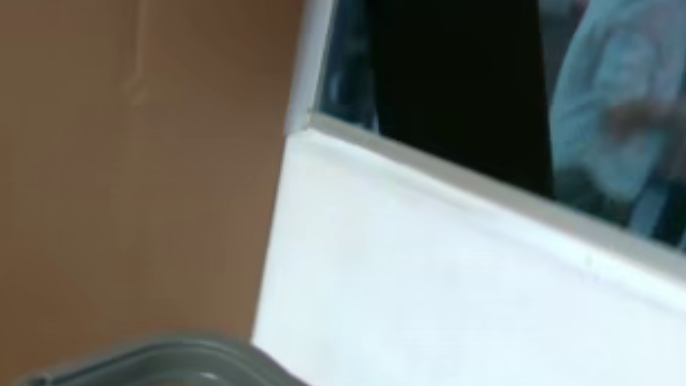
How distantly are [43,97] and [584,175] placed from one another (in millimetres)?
475

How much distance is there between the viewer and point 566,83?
2.216ft

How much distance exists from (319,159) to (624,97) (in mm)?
317

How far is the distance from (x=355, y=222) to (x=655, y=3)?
0.351m

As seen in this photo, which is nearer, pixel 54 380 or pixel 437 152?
pixel 54 380

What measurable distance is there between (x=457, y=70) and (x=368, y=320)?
0.285 meters

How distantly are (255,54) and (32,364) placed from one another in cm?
37.7

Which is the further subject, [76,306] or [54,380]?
[76,306]

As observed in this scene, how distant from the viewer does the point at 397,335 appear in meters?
0.792

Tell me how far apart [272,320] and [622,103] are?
46.9 centimetres

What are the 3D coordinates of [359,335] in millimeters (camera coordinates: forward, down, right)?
(822, 162, 16)

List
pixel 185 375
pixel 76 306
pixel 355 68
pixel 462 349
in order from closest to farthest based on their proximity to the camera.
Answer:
pixel 185 375 → pixel 76 306 → pixel 462 349 → pixel 355 68

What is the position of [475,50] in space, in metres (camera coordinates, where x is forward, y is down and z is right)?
(0.724, -0.137, 0.125)

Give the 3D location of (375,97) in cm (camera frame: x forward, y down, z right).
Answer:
(80.4, -10.4, 3.2)

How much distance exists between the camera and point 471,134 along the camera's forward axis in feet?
2.431

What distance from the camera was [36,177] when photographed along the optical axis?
58.7 cm

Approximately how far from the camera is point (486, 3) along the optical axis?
2.332ft

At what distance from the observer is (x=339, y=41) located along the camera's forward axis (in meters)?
0.817

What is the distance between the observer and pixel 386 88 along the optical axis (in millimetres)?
795

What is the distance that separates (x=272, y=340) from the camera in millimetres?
900

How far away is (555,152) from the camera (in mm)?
691

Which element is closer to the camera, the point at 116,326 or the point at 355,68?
the point at 116,326

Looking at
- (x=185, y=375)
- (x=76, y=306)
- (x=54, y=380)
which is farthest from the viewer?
(x=76, y=306)
